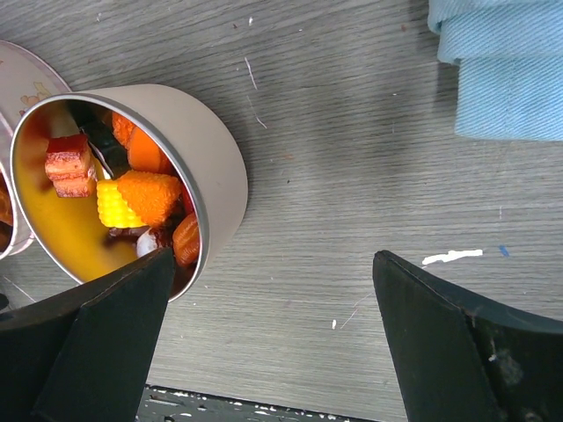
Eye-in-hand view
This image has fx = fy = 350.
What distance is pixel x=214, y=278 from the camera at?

Around 25.8 cm.

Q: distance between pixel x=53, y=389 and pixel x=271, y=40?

Around 16.9 cm.

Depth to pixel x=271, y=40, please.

Around 17.6 cm.

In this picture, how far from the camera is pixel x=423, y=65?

Around 16.0 cm.

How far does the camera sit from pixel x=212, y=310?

Around 27.3 cm.

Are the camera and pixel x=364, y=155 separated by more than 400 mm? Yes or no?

No.

